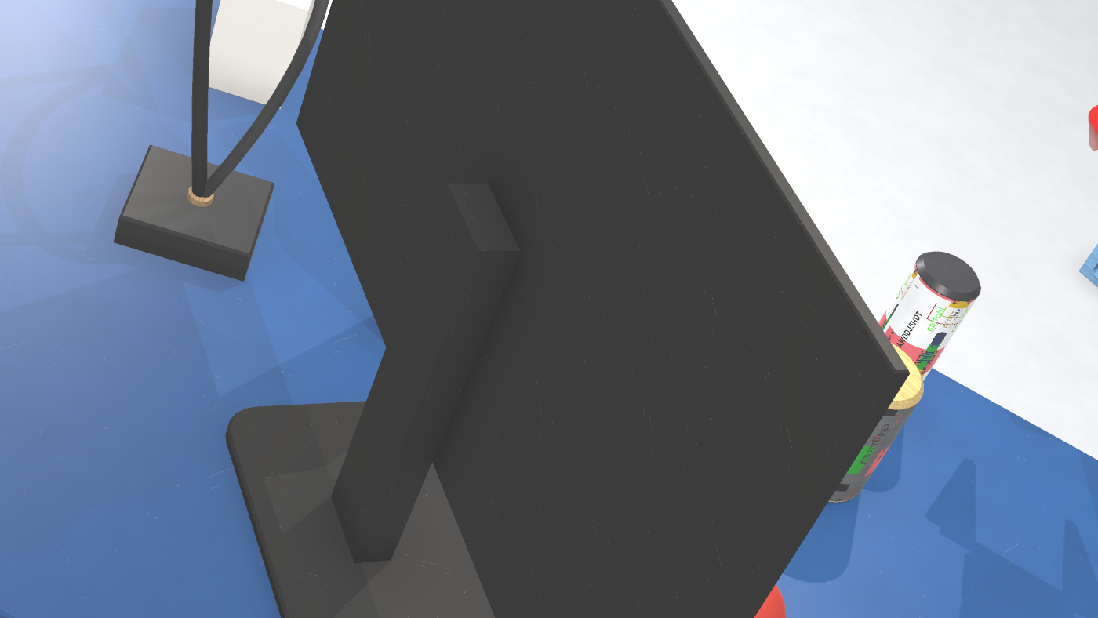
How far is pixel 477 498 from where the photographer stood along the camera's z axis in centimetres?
105.9

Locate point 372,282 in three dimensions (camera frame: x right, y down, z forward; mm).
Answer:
(-114, -17, 1192)

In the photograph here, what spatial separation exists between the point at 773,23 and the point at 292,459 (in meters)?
2.04

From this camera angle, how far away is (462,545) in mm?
1199

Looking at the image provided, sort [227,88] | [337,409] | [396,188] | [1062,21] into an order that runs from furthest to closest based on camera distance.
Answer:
1. [1062,21]
2. [227,88]
3. [337,409]
4. [396,188]

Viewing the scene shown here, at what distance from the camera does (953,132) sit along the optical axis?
301.6 cm

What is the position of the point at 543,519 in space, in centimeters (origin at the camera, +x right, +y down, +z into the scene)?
(-0.3, 11.3, 98.6)

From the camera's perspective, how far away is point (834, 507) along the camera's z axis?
4.450 ft

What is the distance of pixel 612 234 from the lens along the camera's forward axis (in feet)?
3.00

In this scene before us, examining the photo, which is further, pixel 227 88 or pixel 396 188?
pixel 227 88

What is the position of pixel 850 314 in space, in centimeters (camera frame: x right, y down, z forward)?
(12.2, 0.2, 74.4)

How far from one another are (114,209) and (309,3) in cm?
22.7

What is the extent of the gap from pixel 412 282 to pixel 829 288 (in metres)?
0.37

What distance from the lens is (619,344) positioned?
91.0cm

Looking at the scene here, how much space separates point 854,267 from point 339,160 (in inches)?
60.14

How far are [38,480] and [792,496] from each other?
21.71 inches

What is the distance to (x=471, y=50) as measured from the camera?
1.05 metres

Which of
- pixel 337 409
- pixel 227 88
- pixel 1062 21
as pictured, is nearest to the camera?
pixel 337 409

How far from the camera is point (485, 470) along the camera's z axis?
1048 mm

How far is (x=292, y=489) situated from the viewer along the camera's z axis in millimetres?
1187

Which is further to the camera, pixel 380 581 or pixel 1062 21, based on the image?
pixel 1062 21

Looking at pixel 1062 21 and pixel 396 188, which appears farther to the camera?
pixel 1062 21

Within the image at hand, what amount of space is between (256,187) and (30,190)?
161mm
